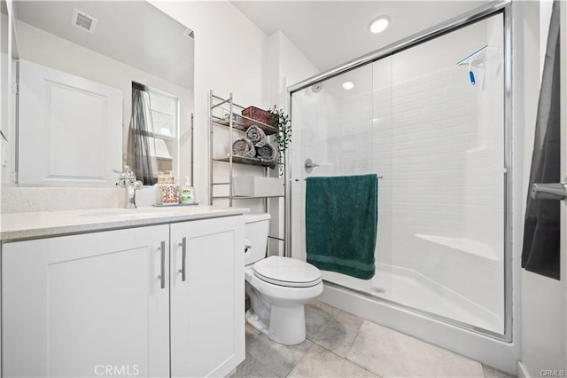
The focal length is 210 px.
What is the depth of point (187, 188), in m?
1.353
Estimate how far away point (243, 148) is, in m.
1.611
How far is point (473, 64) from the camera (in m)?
1.562
